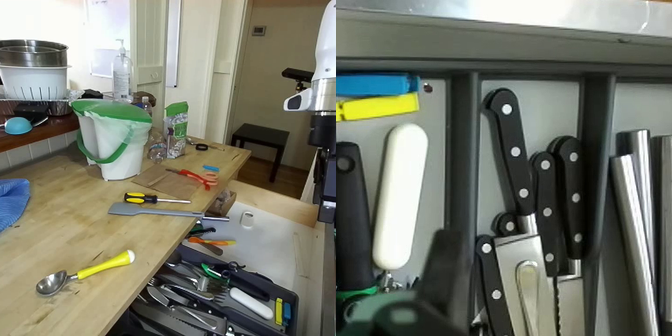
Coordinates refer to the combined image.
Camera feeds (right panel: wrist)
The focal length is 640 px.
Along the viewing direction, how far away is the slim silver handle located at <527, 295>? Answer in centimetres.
51.9 centimetres.
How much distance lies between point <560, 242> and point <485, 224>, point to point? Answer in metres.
0.064 metres.
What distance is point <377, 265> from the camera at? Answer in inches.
19.1 inches.
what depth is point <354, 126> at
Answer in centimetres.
47.6 centimetres.
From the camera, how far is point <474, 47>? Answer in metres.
0.492 metres.
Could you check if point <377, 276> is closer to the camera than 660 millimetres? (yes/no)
Yes.
